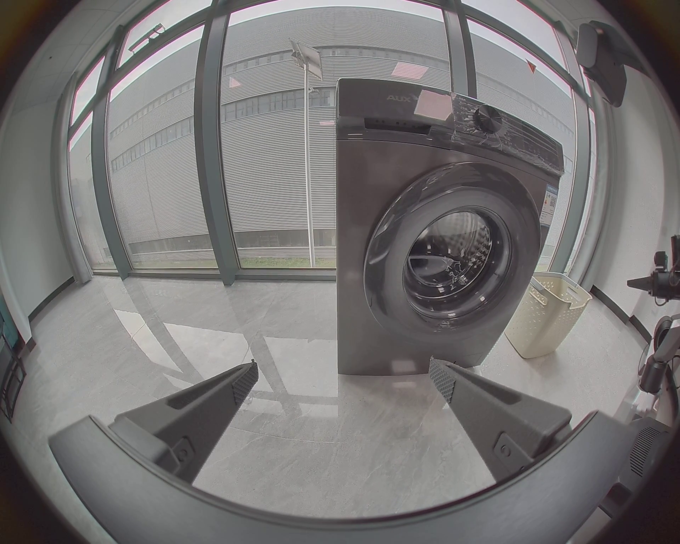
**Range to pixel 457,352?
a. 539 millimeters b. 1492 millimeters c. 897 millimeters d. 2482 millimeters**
a. 539 millimeters

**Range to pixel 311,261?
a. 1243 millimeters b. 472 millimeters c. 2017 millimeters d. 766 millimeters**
a. 1243 millimeters

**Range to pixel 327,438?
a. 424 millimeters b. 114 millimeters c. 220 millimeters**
a. 424 millimeters

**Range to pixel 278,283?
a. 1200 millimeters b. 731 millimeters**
a. 1200 millimeters

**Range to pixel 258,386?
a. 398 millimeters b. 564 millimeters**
b. 564 millimeters

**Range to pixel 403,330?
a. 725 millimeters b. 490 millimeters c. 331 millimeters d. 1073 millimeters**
b. 490 millimeters

